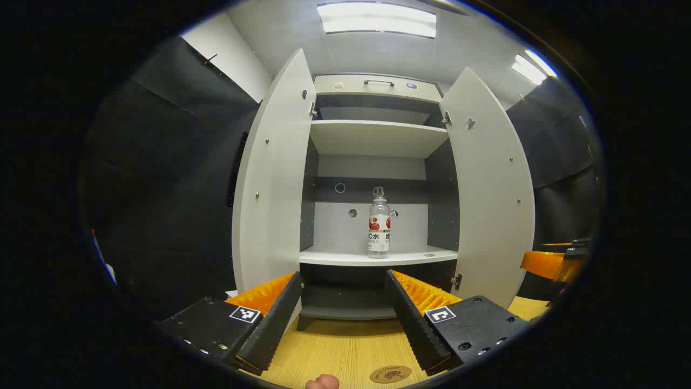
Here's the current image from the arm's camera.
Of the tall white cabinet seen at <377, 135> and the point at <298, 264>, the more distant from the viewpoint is the tall white cabinet seen at <377, 135>.
